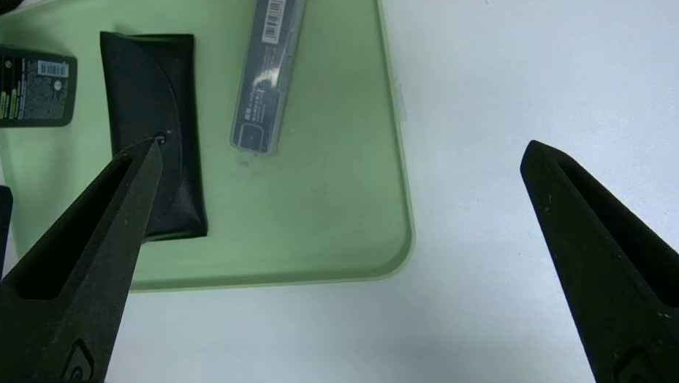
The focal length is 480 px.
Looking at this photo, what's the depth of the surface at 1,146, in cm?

The camera is 43.9 cm from the surface at 1,146.

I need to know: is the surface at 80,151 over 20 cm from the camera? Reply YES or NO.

YES

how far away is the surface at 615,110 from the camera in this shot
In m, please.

Depth: 0.309 m.

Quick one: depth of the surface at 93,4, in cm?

39.5 cm, roughly.

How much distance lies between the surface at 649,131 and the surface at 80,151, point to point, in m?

I get 0.443 m.

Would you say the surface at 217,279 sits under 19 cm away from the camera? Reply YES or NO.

NO

